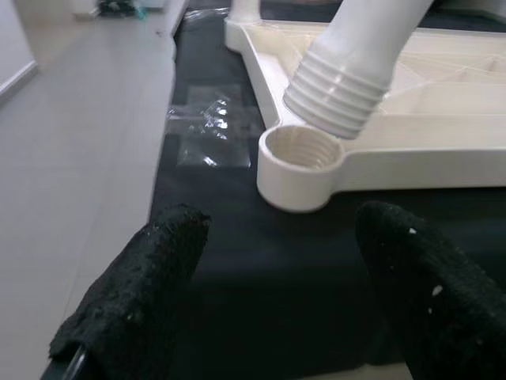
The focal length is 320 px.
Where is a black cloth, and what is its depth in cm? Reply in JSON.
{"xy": [445, 308], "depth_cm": 5.9}
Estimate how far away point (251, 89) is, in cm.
38.1
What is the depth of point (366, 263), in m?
0.094
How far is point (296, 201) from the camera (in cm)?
21.3
